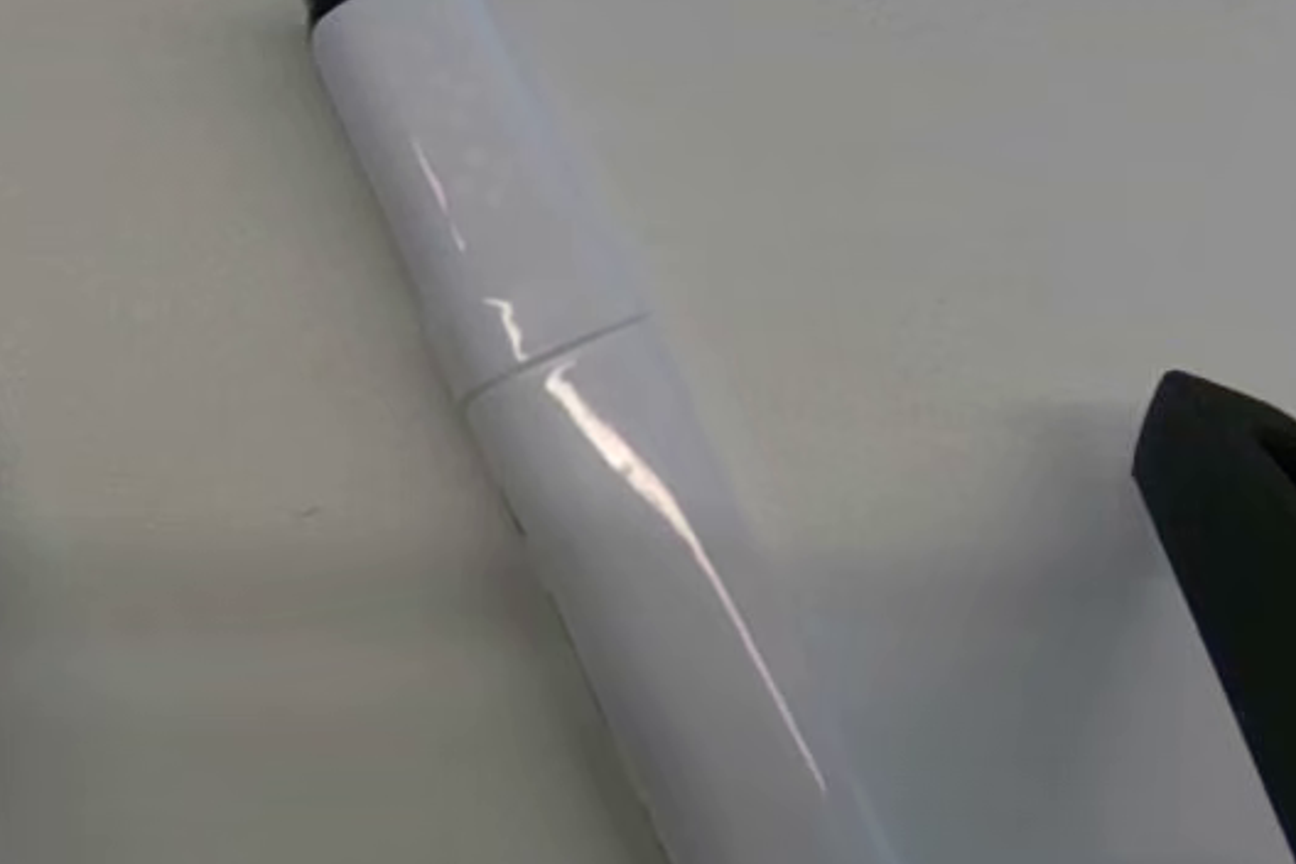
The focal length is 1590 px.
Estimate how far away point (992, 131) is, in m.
0.133
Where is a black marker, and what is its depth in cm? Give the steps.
Location: (663, 573)
Edges: (588, 680), (782, 592)
Apparent size = √((782 - 588)² + (680 - 592)²) = 213 px
Actual size ≈ 1.6 cm
Depth = focal length × actual size / apparent size = 1590 × 1.6 / 213 = 11.9 cm
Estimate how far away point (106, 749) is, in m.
0.127
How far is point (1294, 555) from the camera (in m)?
0.097
